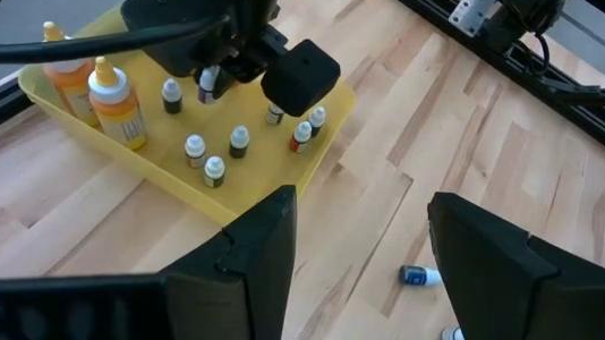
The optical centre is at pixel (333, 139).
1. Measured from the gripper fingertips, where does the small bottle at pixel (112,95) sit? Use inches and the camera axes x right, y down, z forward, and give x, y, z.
-7.2, -2.1, 6.9
